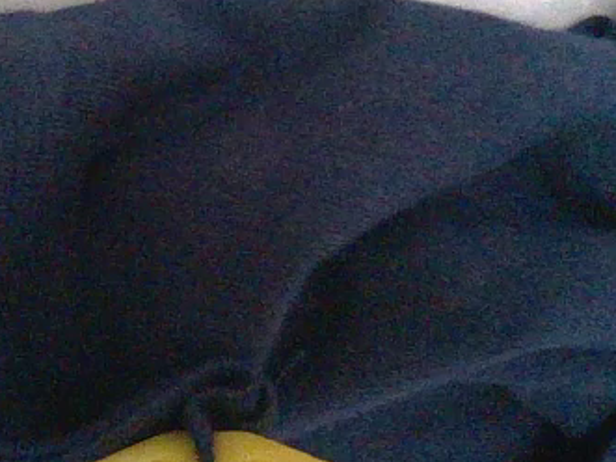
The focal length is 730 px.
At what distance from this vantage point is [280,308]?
4.00 inches

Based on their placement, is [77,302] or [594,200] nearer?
[77,302]

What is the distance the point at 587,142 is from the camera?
12.6 cm

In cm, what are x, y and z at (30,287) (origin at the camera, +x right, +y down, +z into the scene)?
(-3.8, 0.8, 9.7)

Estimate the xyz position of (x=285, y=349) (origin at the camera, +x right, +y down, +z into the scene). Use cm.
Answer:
(-0.4, 1.8, 11.4)

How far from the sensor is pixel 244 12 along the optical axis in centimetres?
10.5

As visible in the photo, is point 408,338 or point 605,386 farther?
point 605,386

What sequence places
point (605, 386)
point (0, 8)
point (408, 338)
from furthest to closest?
point (605, 386), point (408, 338), point (0, 8)

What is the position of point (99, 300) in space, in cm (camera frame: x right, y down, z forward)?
(-3.0, 1.0, 10.2)

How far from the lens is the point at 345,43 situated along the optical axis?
110mm

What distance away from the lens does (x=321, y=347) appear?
11.6cm

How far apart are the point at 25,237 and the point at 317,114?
0.147 ft

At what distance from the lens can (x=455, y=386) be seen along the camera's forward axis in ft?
0.476

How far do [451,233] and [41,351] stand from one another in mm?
65

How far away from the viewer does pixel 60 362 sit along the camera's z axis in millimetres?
100

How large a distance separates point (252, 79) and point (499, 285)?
0.049 metres

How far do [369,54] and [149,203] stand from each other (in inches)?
1.53

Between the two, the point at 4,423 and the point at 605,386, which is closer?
the point at 4,423

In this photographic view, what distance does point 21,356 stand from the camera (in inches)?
3.79

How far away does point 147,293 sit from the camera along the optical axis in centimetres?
10.2

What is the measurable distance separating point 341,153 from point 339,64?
0.044 ft

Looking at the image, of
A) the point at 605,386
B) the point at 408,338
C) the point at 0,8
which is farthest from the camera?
the point at 605,386

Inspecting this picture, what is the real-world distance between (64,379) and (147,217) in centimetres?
2.6
